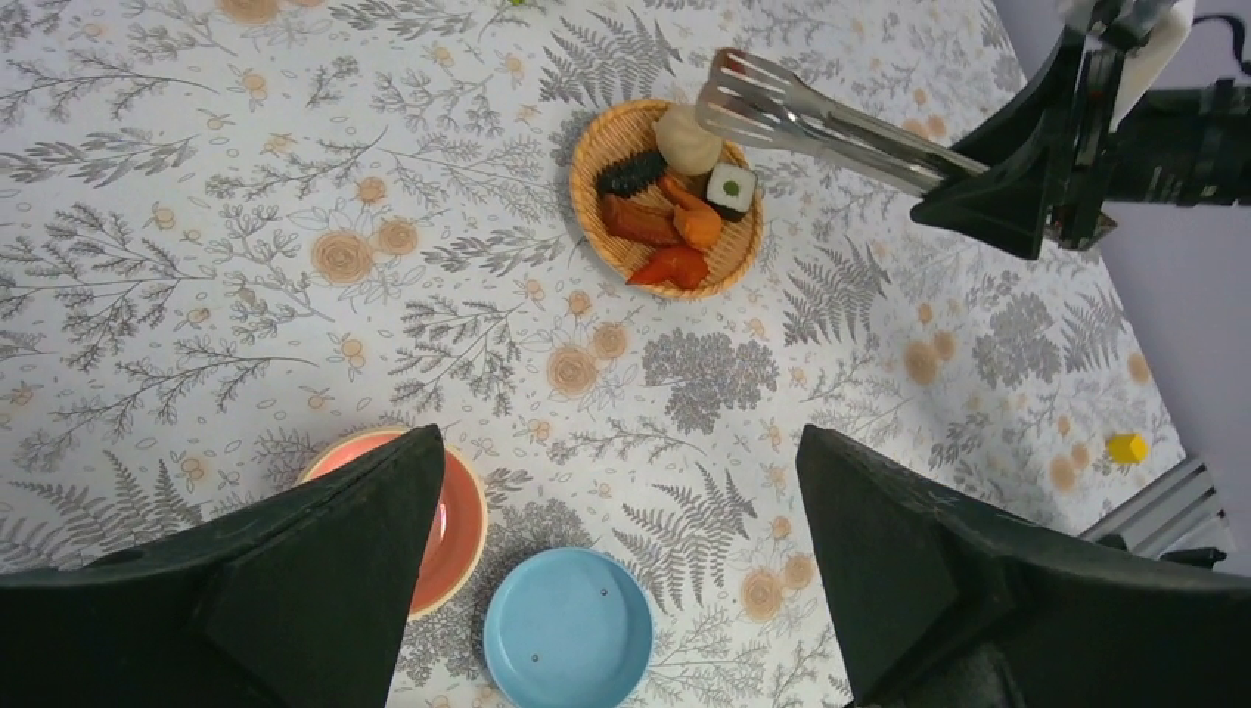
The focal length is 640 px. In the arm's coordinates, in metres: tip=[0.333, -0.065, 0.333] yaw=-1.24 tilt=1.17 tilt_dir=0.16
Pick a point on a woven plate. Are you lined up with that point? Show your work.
Woven plate: at (618, 136)
Spot straight below the gripper: (447, 501)
Gap right in the image ≈ 0.112 m
Gap up in the image ≈ 0.301 m
Image right, in the arm's axes = (cos(yaw), sin(yaw)) = (cos(-1.24), sin(-1.24)) = (0.325, -0.946)
Image up, in the arm's axes = (-sin(yaw), cos(yaw)) = (0.946, 0.325)
Move = gap right · image right + gap up · image up = 0.112 · (0.325, -0.946) + 0.301 · (0.946, 0.325) = (0.321, -0.008) m
Goal = tip + move = (0.333, -0.065) + (0.321, -0.008) = (0.654, -0.073) m
Distance to move = √(0.321² + (-0.008)²) = 0.321 m
Lined up (within 0.02 m)? 0.321 ≥ 0.02, so no
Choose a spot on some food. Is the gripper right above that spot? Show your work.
Food: at (688, 146)
Spot straight below the gripper: (447, 501)
Gap right in the image ≈ 0.162 m
Gap up in the image ≈ 0.286 m
Image right, in the arm's axes = (cos(yaw), sin(yaw)) = (cos(-1.24), sin(-1.24)) = (0.325, -0.946)
Image up, in the arm's axes = (-sin(yaw), cos(yaw)) = (0.946, 0.325)
Move = gap right · image right + gap up · image up = 0.162 · (0.325, -0.946) + 0.286 · (0.946, 0.325) = (0.323, -0.060) m
Goal = tip + move = (0.333, -0.065) + (0.323, -0.060) = (0.656, -0.125) m
Distance to move = √(0.323² + (-0.060)²) = 0.329 m
Lined up (within 0.02 m)? 0.329 ≥ 0.02, so no
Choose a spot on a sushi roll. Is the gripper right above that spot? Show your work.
Sushi roll: at (732, 180)
Spot straight below the gripper: (447, 501)
Gap right in the image ≈ 0.210 m
Gap up in the image ≈ 0.273 m
Image right, in the arm's axes = (cos(yaw), sin(yaw)) = (cos(-1.24), sin(-1.24)) = (0.325, -0.946)
Image up, in the arm's axes = (-sin(yaw), cos(yaw)) = (0.946, 0.325)
Move = gap right · image right + gap up · image up = 0.210 · (0.325, -0.946) + 0.273 · (0.946, 0.325) = (0.327, -0.110) m
Goal = tip + move = (0.333, -0.065) + (0.327, -0.110) = (0.660, -0.175) m
Distance to move = √(0.327² + (-0.110)²) = 0.345 m
Lined up (within 0.02 m)? 0.345 ≥ 0.02, so no
